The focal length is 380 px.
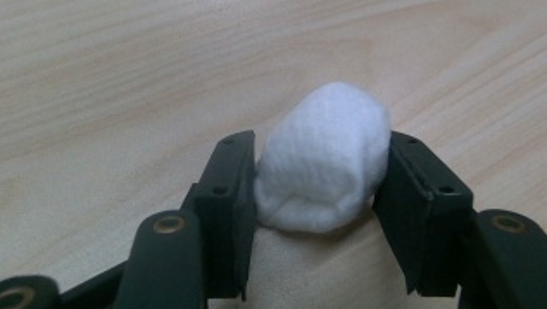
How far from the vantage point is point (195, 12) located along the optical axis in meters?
0.14

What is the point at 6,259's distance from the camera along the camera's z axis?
0.10 m

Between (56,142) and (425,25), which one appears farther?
(425,25)

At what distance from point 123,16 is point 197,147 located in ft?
0.20

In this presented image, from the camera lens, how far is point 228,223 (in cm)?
7.3

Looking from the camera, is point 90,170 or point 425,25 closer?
point 90,170

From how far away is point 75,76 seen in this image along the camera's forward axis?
0.13 metres

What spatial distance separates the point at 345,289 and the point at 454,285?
34mm

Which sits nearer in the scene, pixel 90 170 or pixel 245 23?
pixel 90 170

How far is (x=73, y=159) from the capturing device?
0.378 ft

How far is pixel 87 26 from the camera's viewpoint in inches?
5.34

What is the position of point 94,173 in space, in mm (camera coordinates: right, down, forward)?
(-54, 6, 114)

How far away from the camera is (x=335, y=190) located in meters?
0.08

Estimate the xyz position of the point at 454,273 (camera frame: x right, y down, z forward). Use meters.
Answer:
(0.037, 0.024, 0.076)

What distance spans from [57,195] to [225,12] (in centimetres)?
8.6

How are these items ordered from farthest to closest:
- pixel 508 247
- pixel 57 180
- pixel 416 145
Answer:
pixel 57 180 > pixel 416 145 > pixel 508 247

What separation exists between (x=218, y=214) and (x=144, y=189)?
49 mm

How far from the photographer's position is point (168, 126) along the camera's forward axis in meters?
0.12

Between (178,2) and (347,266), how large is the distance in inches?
4.45

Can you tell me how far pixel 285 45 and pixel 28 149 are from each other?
0.299ft

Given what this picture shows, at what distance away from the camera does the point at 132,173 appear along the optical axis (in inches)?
4.51

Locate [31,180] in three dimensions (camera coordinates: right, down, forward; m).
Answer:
(-0.071, 0.008, 0.112)

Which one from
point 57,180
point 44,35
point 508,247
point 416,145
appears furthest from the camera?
point 44,35
